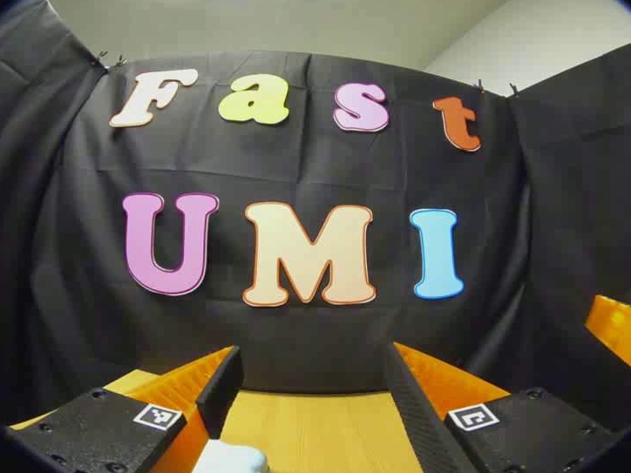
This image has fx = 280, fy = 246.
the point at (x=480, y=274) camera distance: 71 centimeters.
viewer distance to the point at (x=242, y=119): 75 centimeters.
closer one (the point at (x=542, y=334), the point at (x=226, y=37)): The point at (x=542, y=334).
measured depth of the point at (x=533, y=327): 62 centimeters.
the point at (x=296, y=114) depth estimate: 75 centimeters.
